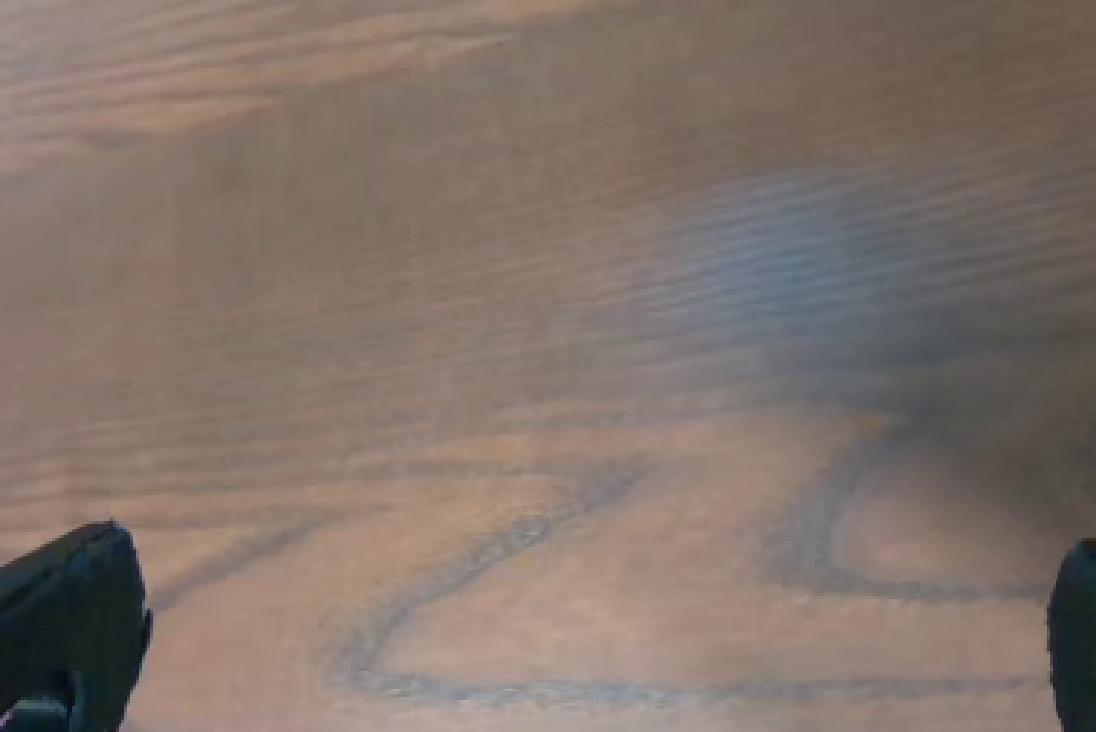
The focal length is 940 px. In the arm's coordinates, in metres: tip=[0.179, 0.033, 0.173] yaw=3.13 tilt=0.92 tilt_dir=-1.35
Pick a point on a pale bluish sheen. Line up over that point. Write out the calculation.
Pale bluish sheen: pixel (785, 267)
Spot straight below the gripper: (786, 684)
Error right in the image ≈ 0.010 m
Error up in the image ≈ 0.124 m
Image right, in the arm's axes = (cos(yaw), sin(yaw)) = (cos(3.13), sin(3.13)) = (-1.000, 0.012)
Image up, in the arm's axes = (-sin(yaw), cos(yaw)) = (-0.012, -1.000)
Move = error right × image right + error up × image up = 0.010 × (-1.000, 0.012) + 0.124 × (-0.012, -1.000) = (-0.011, -0.124) m
Goal = tip + move = (0.179, 0.033) + (-0.011, -0.124) = (0.168, -0.091) m
Distance to move = √((-0.011)² + (-0.124)²) = 0.124 m
Already lined up (within 0.02 m)? 0.124 ≥ 0.02, so no
